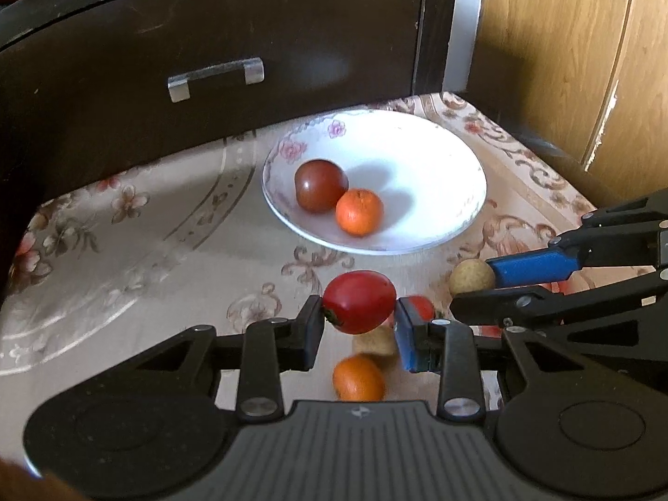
the orange width across (centimetres): 3.5
d(the dark red tomato at (x=321, y=185), the orange at (x=359, y=212)) (centimetres): 3.6
nearer item, the white bowl vs the floral tablecloth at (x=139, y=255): floral tablecloth
